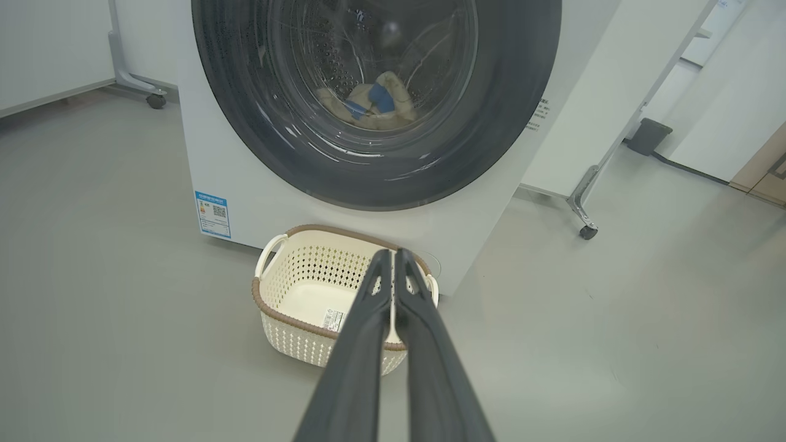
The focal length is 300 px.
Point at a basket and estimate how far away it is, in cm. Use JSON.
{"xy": [304, 287], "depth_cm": 61.6}
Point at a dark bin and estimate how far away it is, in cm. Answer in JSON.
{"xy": [651, 134], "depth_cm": 278.7}
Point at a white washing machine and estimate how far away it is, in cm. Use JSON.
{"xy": [361, 102], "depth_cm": 57.1}
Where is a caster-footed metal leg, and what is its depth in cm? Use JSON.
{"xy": [587, 232], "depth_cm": 111.9}
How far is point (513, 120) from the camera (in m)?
0.401
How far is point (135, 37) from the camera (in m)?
1.008
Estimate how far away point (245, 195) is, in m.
0.562
